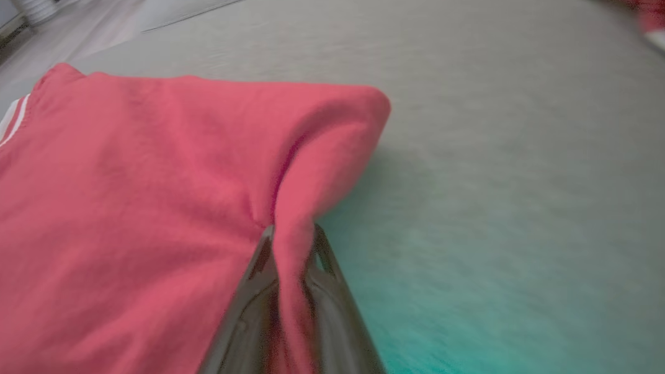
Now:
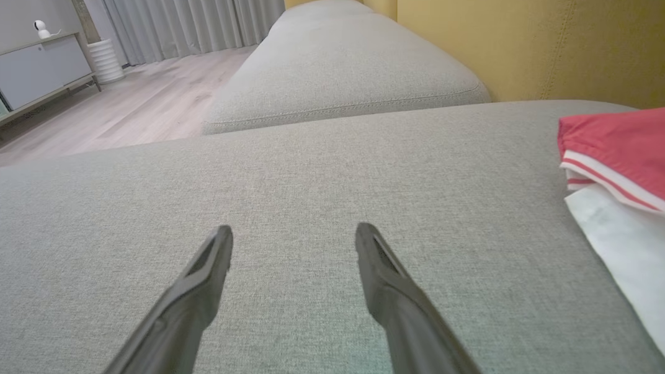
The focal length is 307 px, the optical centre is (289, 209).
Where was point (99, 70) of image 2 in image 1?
[28, 9]
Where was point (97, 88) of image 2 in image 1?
[31, 31]
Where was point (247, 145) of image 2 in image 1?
[169, 34]
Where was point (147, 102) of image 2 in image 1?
[89, 36]
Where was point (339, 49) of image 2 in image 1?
out of view
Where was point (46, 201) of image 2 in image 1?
out of view
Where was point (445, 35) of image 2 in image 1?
out of view
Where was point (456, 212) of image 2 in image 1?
[425, 54]
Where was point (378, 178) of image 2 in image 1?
[326, 35]
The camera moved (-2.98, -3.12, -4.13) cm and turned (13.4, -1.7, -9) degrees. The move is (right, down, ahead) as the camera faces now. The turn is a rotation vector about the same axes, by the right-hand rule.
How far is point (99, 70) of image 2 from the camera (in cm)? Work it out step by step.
Match in image 1: (28, 9)
Lens distortion: too large to triangulate
Estimated depth ≈ 278.6 cm
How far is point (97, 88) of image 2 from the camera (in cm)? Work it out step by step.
Match in image 1: (31, 31)
Lens distortion: too large to triangulate
Estimated depth ≈ 277.2 cm
